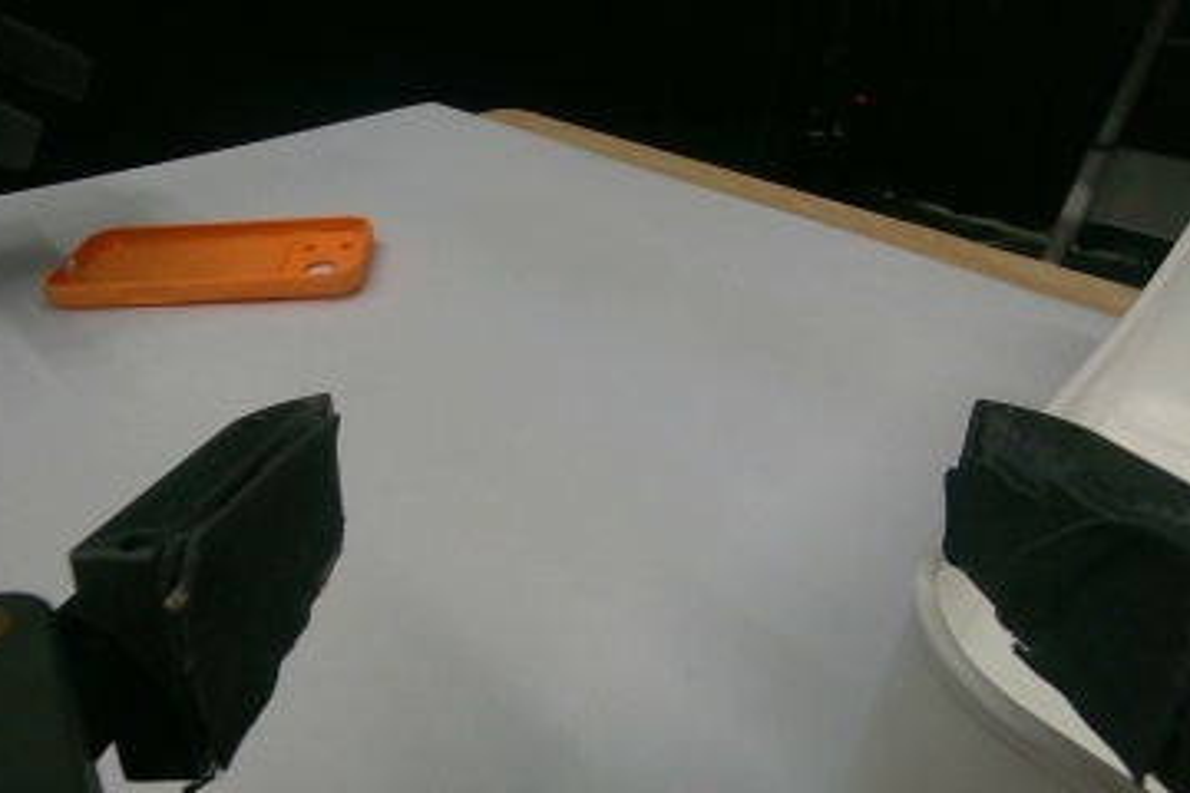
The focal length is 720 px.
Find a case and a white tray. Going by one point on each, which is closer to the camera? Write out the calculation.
Case: pixel (203, 262), depth ≈ 38.5 cm
White tray: pixel (1178, 312), depth ≈ 26.2 cm
Compare the depths: 26.2 < 38.5
Closer: white tray
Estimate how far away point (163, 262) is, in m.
0.384
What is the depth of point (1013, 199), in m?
1.865
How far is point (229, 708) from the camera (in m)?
0.067
